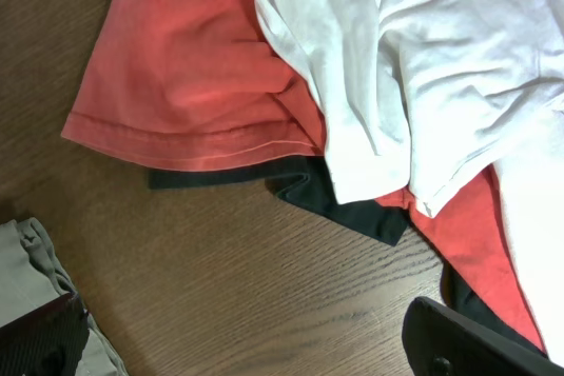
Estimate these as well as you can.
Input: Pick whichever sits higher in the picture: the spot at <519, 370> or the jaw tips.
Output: The jaw tips.
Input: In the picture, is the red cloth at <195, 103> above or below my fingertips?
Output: Above.
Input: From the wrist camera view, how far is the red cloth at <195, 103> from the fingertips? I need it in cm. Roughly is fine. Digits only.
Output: 13
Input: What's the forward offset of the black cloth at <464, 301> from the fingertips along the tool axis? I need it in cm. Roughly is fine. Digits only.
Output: 9
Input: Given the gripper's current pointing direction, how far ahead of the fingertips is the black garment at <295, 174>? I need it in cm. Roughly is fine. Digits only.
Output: 10
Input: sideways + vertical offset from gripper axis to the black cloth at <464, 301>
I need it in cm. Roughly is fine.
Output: right: 13; down: 8
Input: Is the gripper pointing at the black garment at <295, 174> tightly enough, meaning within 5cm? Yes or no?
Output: Yes.
